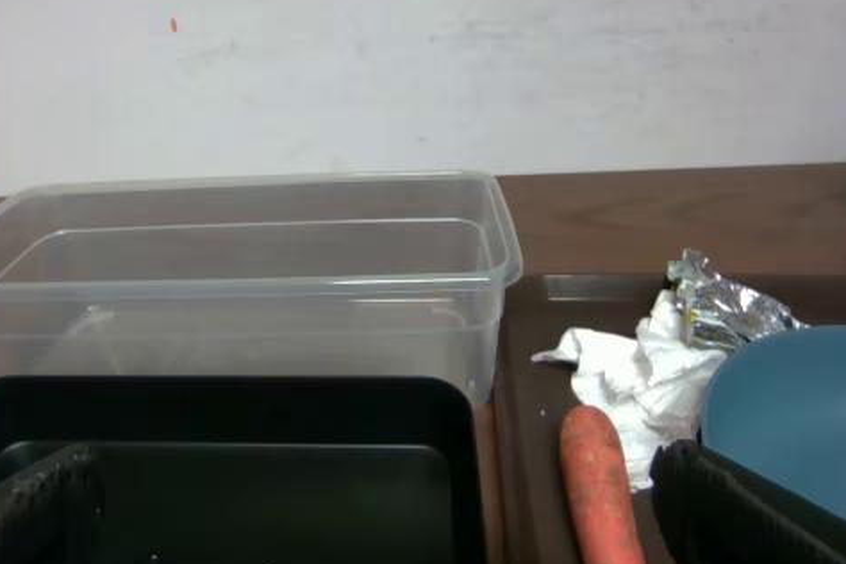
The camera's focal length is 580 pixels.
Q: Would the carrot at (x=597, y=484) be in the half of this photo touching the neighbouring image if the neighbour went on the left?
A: no
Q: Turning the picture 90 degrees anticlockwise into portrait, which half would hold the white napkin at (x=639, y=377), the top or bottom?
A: top
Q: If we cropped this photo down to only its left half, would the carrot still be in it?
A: no
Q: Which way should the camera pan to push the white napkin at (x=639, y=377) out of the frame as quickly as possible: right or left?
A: left
